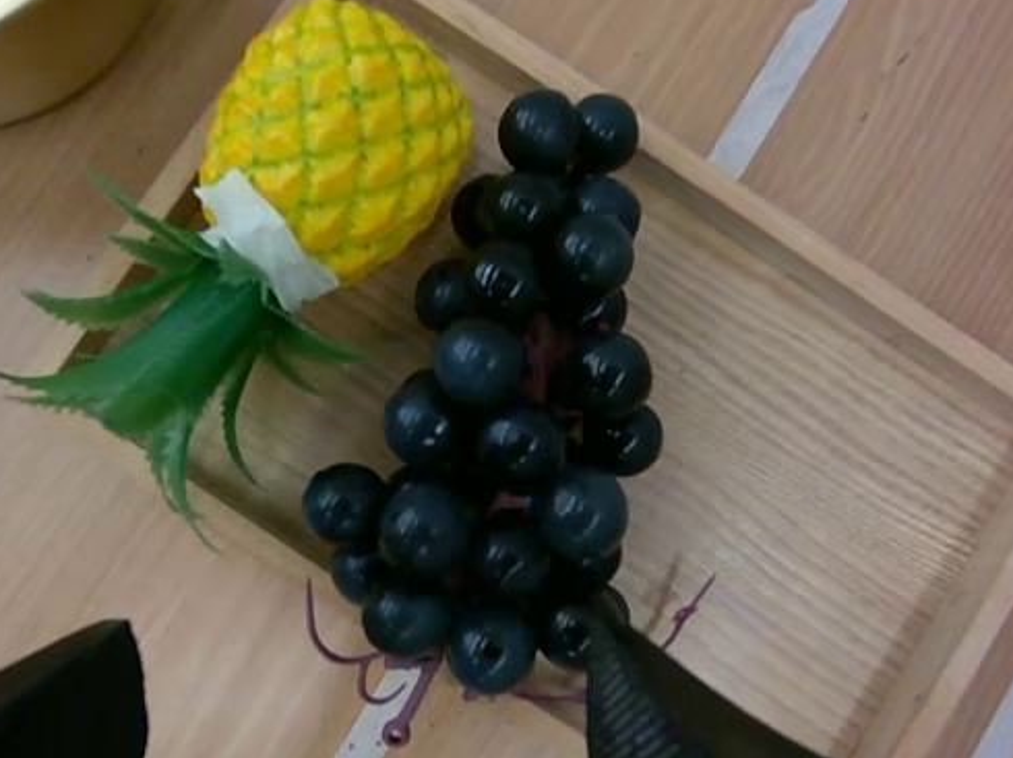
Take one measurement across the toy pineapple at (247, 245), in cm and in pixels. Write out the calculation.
Actual span ≈ 11.3 cm
Edges: (112, 431), (405, 30)
Span in the image = √((405 − 112)² + (431 − 30)²) = 497 px
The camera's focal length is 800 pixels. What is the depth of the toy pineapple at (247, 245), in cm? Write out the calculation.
Distance = focal length × actual span / span in the image = 800 × 11.3 / 497 = 18.2 cm
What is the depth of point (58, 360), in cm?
21.1
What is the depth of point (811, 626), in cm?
23.1
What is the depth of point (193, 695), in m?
0.23
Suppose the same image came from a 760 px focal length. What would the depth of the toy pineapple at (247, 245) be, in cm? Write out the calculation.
Distance = focal length × actual span / span in the image = 760 × 11.3 / 497 = 17.3 cm
